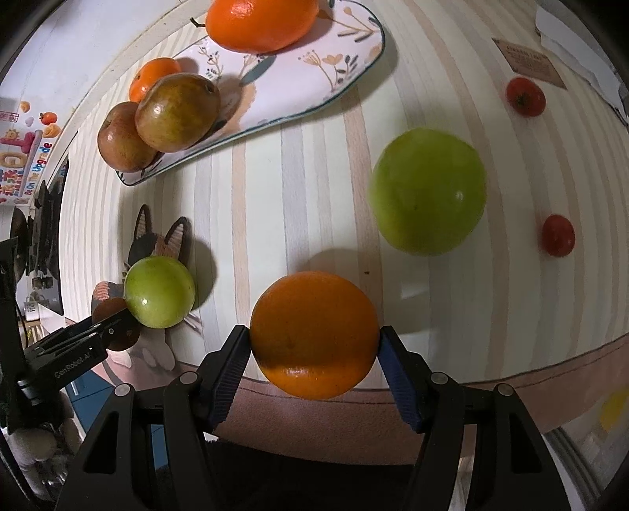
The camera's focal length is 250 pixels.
What's the 3D distance the green apple at (427, 187) to the orange at (313, 330)?
=> I get 6.9 centimetres.
Can you estimate how wide the orange at (313, 330) actually is?
=> Close to 5.5 centimetres.
Depth of the orange at (313, 330) from the viewer?
=> Approximately 9.0 centimetres.
Guess how far the green apple at (427, 187) is from the lens.
=> 8.0 centimetres.
